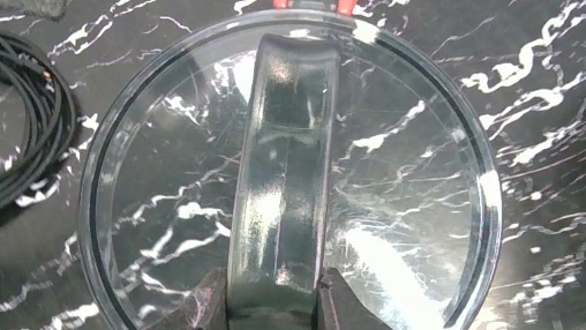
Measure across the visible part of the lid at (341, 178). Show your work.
Actual size ≈ 13.7 cm
Edges: (85, 166), (499, 186)
Size in pixels = √((499 − 85)² + (186 − 166)²) = 414 px
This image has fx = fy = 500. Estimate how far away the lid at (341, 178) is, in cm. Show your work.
Distance from the camera = focal length × actual size ÷ size in pixels = 500 × 13.7 ÷ 414 = 16.5 cm
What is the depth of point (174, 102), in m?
0.17
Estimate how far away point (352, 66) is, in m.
0.18
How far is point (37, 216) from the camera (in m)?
0.40
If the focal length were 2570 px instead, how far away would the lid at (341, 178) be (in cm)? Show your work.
Distance from the camera = focal length × actual size ÷ size in pixels = 2570 × 13.7 ÷ 414 = 85.0 cm
